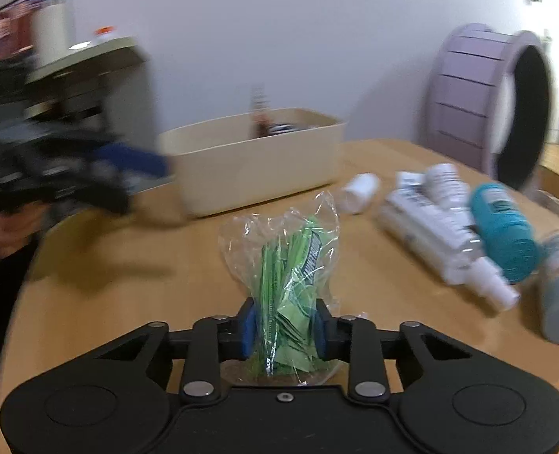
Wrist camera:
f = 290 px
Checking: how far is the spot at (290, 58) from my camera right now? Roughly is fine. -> about 82 centimetres
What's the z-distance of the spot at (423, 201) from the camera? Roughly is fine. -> about 23 centimetres
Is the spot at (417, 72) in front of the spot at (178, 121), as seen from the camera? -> nope
